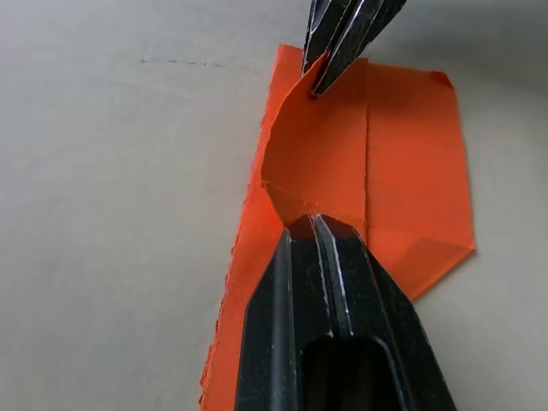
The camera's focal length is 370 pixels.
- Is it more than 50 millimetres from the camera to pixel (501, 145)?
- Yes.
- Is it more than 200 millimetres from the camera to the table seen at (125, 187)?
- No.
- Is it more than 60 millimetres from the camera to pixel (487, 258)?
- Yes.
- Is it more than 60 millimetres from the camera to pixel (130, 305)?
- Yes.
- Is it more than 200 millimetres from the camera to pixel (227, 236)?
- No.
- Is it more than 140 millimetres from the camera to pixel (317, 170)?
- No.
